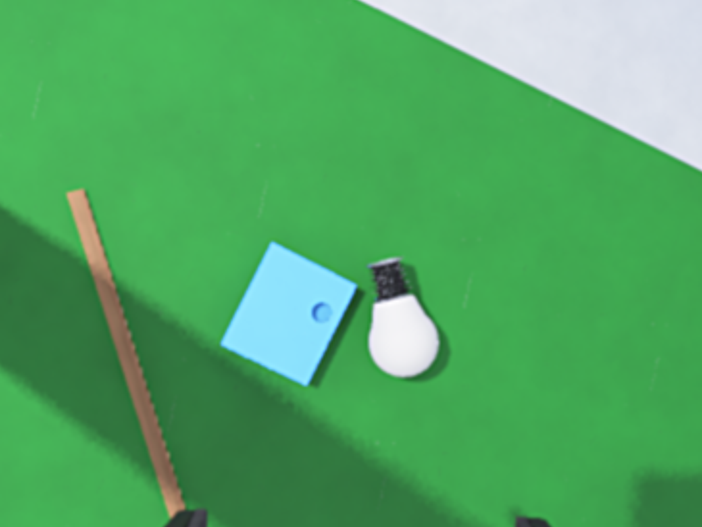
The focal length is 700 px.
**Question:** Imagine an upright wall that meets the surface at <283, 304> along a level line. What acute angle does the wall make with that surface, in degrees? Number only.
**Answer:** 90

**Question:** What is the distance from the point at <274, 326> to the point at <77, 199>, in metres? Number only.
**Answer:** 0.147

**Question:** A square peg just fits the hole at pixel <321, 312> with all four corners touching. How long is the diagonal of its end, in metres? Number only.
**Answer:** 0.013

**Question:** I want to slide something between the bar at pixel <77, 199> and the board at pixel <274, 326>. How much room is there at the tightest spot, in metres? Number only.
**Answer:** 0.055

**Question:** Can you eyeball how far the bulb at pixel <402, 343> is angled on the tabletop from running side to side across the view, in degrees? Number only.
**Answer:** 76

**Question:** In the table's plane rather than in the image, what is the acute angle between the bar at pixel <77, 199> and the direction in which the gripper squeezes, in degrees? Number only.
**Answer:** 73

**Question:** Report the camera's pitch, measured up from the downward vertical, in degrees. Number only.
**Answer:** 7

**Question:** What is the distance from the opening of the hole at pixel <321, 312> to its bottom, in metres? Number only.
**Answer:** 0.008

